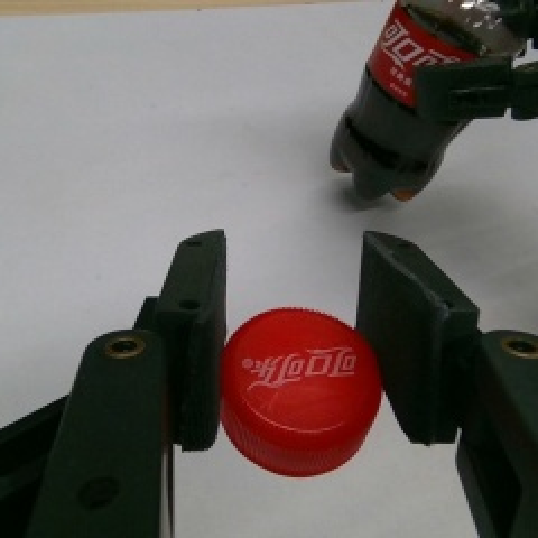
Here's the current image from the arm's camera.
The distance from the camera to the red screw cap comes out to 8.8 cm.
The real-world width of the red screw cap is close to 3.0 cm.
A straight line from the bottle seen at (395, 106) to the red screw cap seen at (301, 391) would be 19.1 cm long.
